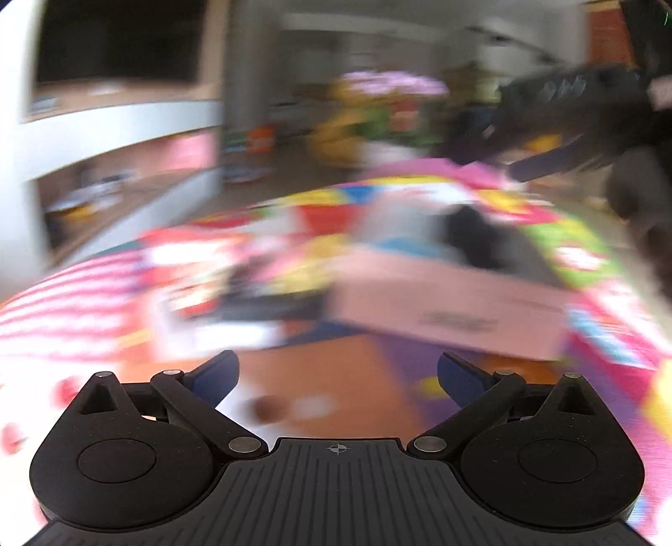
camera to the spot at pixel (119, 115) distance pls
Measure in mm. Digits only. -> 980
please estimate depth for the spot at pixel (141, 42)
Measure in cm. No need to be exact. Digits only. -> 102
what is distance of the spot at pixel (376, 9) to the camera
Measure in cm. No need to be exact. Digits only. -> 368
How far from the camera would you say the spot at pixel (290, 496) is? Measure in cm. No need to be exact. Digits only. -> 4
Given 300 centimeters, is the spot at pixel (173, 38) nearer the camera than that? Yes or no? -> Yes
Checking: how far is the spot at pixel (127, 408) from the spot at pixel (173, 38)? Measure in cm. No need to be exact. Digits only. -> 210
